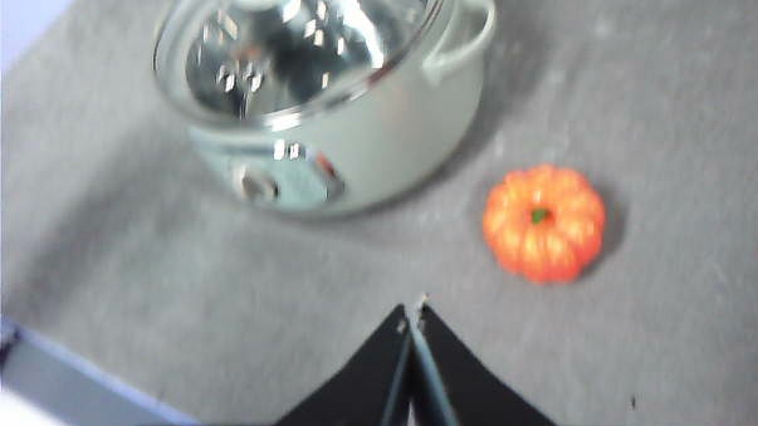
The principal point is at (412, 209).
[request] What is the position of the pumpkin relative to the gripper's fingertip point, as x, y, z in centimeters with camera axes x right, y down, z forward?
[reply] (8.7, -1.7, 23.9)
